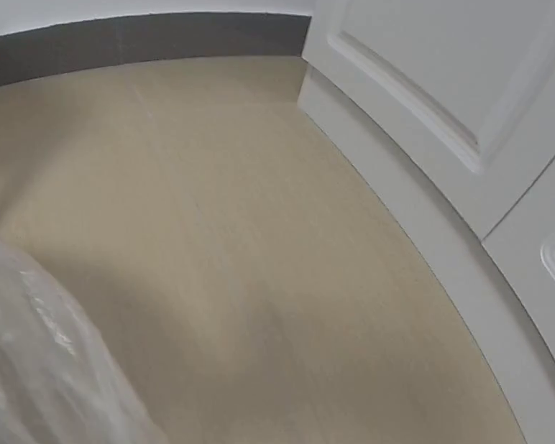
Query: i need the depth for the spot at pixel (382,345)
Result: 38.5 cm.
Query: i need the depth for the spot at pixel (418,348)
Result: 39.7 cm.
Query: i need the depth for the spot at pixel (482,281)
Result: 41.6 cm.
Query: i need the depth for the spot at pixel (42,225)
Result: 36.9 cm.
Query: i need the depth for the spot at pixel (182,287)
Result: 36.3 cm.
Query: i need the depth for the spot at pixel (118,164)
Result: 47.0 cm.
